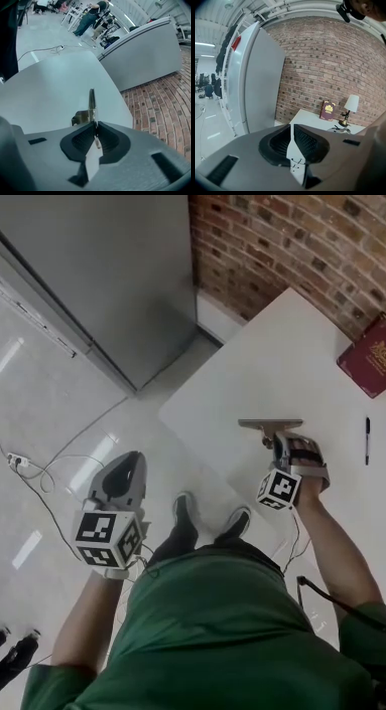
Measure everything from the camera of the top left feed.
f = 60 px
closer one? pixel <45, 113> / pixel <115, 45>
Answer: Pixel <45, 113>
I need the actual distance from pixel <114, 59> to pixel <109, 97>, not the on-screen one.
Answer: 18.8 in
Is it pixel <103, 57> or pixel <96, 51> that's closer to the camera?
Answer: Pixel <103, 57>
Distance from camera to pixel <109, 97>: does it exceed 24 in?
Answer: No
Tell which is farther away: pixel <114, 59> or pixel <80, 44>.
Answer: Pixel <80, 44>
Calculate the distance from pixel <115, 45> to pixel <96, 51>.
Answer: 85.3 in
